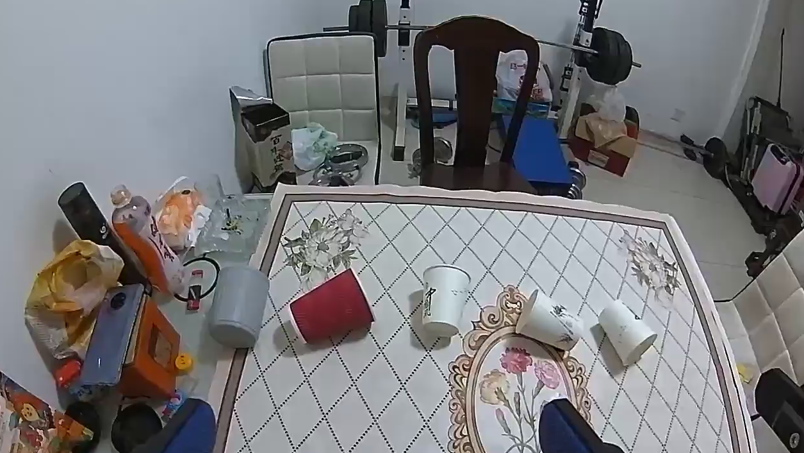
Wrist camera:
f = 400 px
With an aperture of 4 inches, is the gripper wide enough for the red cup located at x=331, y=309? yes
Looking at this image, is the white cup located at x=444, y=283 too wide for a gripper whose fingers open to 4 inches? no
